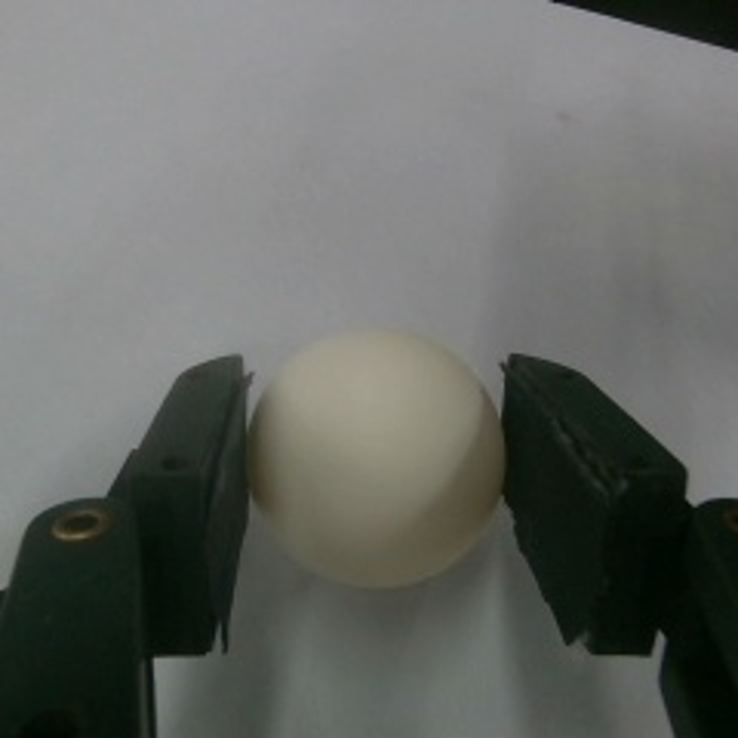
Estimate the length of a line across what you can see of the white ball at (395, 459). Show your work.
Actual size ≈ 3.4 cm
Edges: (250, 459), (502, 459)
Size in the image = 502 − 250 = 252 px
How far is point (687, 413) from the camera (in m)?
0.15
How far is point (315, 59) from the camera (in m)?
0.22
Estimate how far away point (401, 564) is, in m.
0.09
